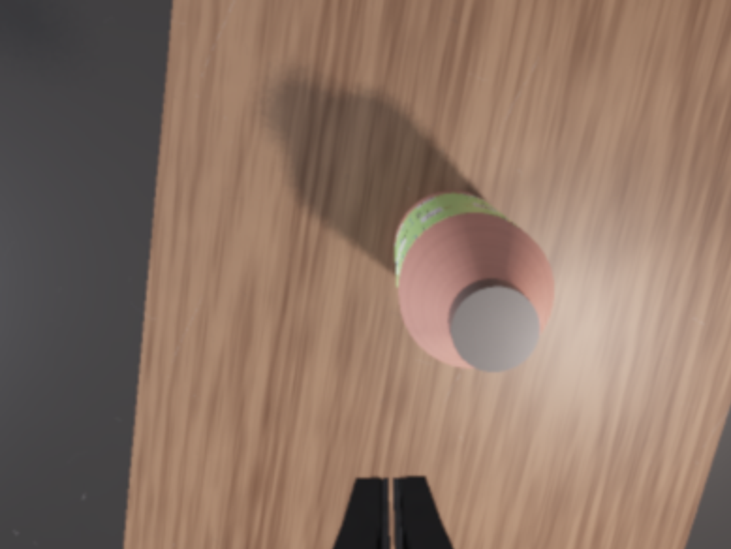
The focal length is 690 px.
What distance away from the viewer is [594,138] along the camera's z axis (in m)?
0.371

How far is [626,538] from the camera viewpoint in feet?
1.385

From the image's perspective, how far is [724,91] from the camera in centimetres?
36.4

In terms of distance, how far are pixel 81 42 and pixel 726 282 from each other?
376 mm

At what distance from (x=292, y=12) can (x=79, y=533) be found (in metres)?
0.337

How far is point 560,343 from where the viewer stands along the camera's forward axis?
1.300ft

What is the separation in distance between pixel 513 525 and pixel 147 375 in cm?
24.2

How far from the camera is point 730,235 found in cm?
38.0

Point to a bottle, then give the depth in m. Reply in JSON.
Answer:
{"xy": [470, 275], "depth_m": 0.247}

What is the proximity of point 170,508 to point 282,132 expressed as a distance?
0.787 ft

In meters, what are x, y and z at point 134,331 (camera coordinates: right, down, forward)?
(-0.134, 0.033, 0.403)

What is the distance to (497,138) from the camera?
14.68 inches

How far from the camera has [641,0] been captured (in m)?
0.356

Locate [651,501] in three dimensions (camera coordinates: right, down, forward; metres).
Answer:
(0.177, 0.140, 0.416)

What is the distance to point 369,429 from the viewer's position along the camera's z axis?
41.1cm

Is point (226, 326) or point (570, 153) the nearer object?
point (570, 153)
